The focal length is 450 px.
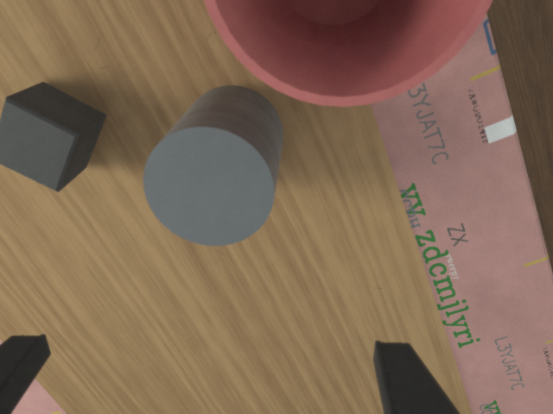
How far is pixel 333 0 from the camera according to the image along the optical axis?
19.4 centimetres

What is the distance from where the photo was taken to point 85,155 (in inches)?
8.96

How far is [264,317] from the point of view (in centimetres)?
28.4

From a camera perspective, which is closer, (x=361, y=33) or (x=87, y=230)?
(x=361, y=33)

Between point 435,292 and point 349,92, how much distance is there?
172mm

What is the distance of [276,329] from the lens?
28.8cm

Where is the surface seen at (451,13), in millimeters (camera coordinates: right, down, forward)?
(52, -57, 134)

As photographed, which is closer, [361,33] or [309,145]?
[361,33]

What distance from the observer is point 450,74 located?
0.689ft

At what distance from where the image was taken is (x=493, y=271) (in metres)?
0.258

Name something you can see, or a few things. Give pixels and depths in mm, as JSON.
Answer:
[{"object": "cylinder", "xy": [217, 167], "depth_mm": 168}, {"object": "block", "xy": [47, 135], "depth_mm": 201}]

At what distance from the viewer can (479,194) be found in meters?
0.237

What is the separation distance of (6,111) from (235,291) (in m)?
0.153

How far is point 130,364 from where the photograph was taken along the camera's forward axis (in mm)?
311

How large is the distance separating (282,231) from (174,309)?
90 mm

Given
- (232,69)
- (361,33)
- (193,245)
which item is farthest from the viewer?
(193,245)

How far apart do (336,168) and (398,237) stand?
55 mm

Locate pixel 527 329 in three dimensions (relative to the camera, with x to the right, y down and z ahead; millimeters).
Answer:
(154, 76, 276)
